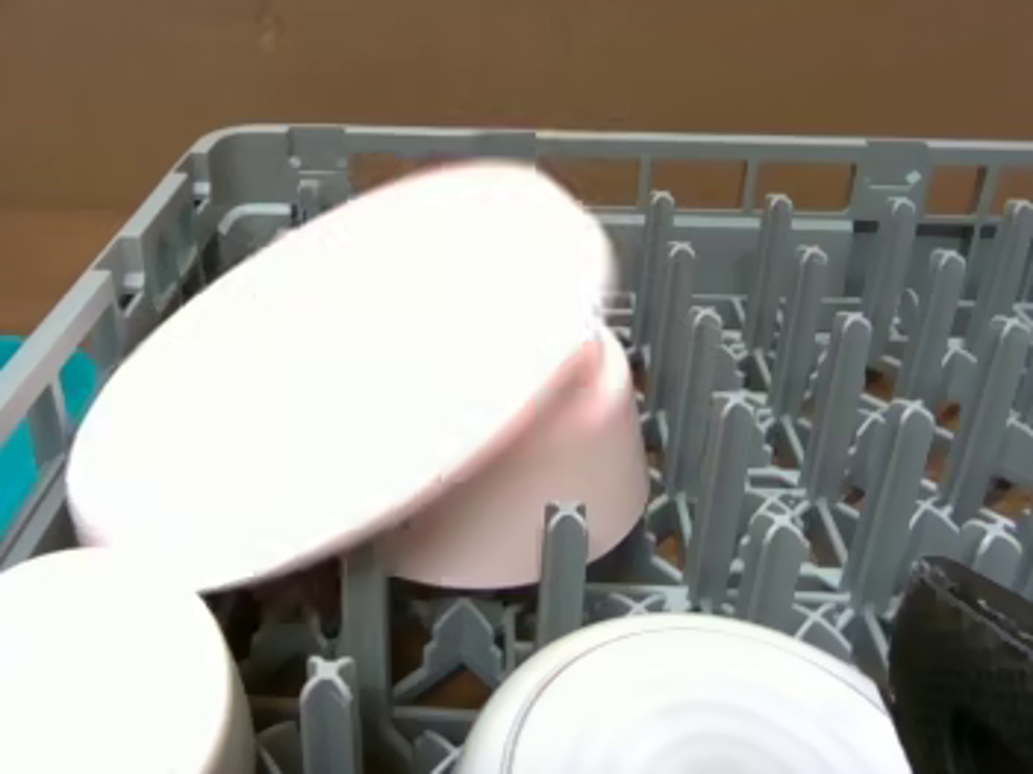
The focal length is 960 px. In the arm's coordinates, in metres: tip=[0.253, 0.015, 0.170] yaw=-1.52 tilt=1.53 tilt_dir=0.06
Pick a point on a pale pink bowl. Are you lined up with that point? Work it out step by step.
Pale pink bowl: pixel (463, 548)
Where the gripper would land, going straight down: below the picture
Error right in the picture ≈ 0.006 m
Error up in the picture ≈ 0.128 m
Picture right, in the arm's axes = (cos(yaw), sin(yaw)) = (cos(-1.52), sin(-1.52)) = (0.051, -0.999)
Picture up, in the arm's axes = (-sin(yaw), cos(yaw)) = (0.999, 0.051)
Move = error right × picture right + error up × picture up = 0.006 × (0.051, -0.999) + 0.128 × (0.999, 0.051) = (0.128, 0.001) m
Target = tip + move = (0.253, 0.015) + (0.128, 0.001) = (0.381, 0.016) m
Distance to move = √(0.128² + 0.001²) = 0.128 m
Lined up (within 0.02 m)? 0.128 ≥ 0.02, so no
